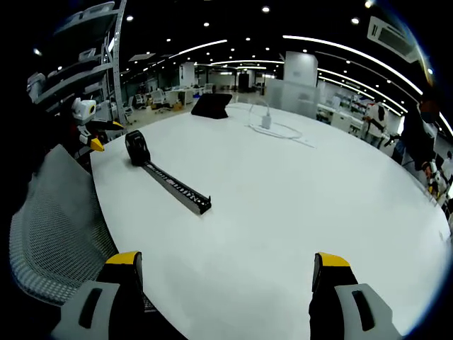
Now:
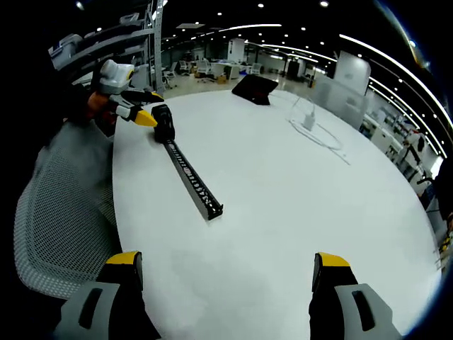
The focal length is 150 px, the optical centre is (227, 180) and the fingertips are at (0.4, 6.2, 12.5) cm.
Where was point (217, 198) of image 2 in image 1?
[203, 196]
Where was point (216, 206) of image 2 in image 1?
[204, 200]
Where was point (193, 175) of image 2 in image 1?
[176, 183]
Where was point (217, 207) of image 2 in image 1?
[205, 201]
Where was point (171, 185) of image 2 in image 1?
[158, 195]
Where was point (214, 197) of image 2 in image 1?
[200, 194]
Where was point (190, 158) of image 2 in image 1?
[170, 171]
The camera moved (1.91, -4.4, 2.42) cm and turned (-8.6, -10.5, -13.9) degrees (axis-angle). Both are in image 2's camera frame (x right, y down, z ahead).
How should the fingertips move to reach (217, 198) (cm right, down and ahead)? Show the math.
Same point in image 1: (203, 196)
Lens distortion: small
Corrected for the turn = (203, 196) rotated by (8.6, 10.5, 13.9) degrees = (230, 171)
Shift in y = 171 - 198 = -27 px
Pixels from centre = 171 - 180 = -9 px
Depth = (focal length * move down - pixels from centre * move ahead) / shift = (150 * (-4.4) - (-9) * 2.42) / (-27) = (-660 - (-21.78)) / (-27) = -638.22 / (-27) = 23.6 cm
Right of the camera = (x - centre x) * depth / focal length = (217 - 227) * 23.6 / 150 = -1.6 cm
Down from the camera = (y - centre y) * depth / focal length = (198 - 180) * 23.6 / 150 = 2.8 cm
From the fingertips = (right, down, depth) - fingertips = (-1.6, 2.8, 23.6) - (0.4, 6.2, 12.5) = (-2.0, -3.4, 11.1) cm
If I closed now, would that point be between the fingertips? no
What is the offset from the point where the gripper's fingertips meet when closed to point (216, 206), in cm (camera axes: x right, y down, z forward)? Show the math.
Same point in image 1: (204, 200)
Lens distortion: small
Corrected for the turn = (204, 200) rotated by (8.6, 10.5, 13.9) degrees = (230, 175)
Shift in y = 175 - 206 = -31 px
Pixels from centre = 175 - 180 = -5 px
Depth = (focal length * move down - pixels from centre * move ahead) / shift = (150 * (-4.4) - (-5) * 2.42) / (-31) = (-660 - (-12.1)) / (-31) = -647.9 / (-31) = 20.9 cm
Right of the camera = (x - centre x) * depth / focal length = (216 - 227) * 20.9 / 150 = -1.5 cm
Down from the camera = (y - centre y) * depth / focal length = (206 - 180) * 20.9 / 150 = 3.6 cm
From the fingertips = (right, down, depth) - fingertips = (-1.5, 3.6, 20.9) - (0.4, 6.2, 12.5) = (-1.9, -2.6, 8.4) cm
If I closed now, would that point be between the fingertips? no
